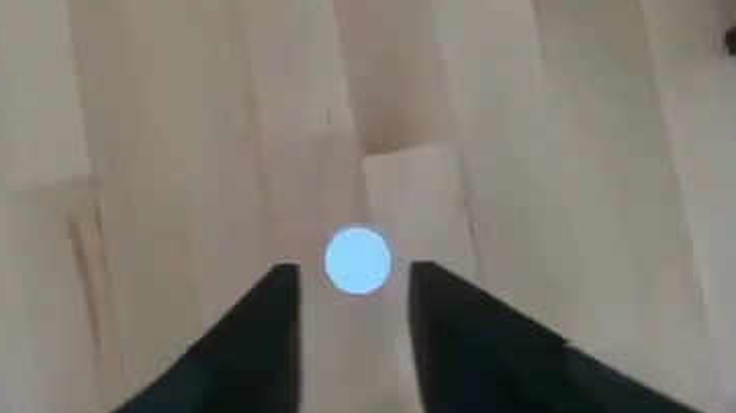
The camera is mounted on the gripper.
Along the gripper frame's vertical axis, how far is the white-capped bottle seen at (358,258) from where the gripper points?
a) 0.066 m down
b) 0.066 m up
a
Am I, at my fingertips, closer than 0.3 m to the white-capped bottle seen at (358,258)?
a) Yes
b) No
a
